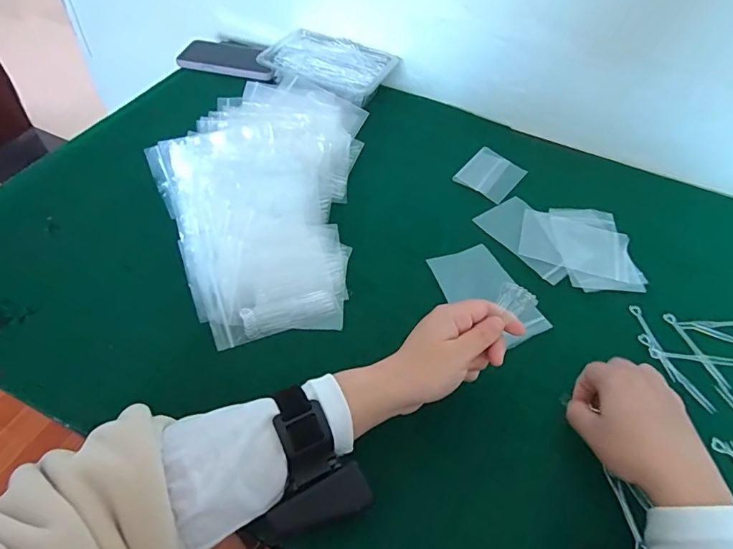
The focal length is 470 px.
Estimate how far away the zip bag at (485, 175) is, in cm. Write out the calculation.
Edges: (467, 162), (512, 190)
True size ~ 7.0 cm
Size in pixels = sqrt((512 - 467)**2 + (190 - 162)**2) = 53 px
Depth = focal length * true size / size in pixels = 470 * 7.0 / 53 = 62.1 cm
